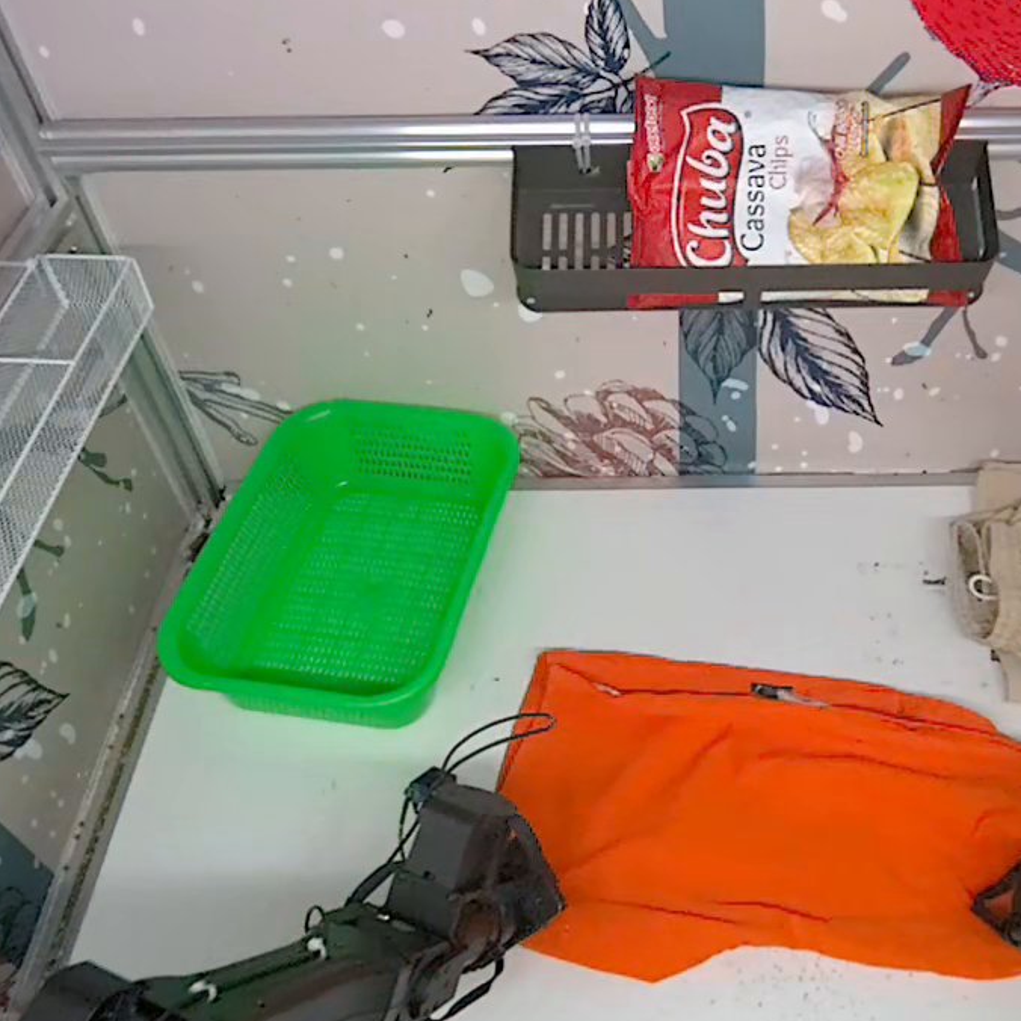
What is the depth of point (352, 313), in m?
1.120
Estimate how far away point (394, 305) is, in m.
1.106
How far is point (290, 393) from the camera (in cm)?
118.3
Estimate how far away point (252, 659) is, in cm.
108.7
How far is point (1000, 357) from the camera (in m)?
1.165
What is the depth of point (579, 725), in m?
1.024
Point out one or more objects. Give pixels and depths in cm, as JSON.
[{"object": "green plastic basket", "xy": [342, 580], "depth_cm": 115.0}]
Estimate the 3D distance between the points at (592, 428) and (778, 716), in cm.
40.9
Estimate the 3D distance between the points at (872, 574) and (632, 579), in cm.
25.2
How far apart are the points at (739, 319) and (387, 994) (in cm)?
75.1
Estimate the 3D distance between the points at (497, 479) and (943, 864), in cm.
56.3
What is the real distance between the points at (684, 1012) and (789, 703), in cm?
29.5
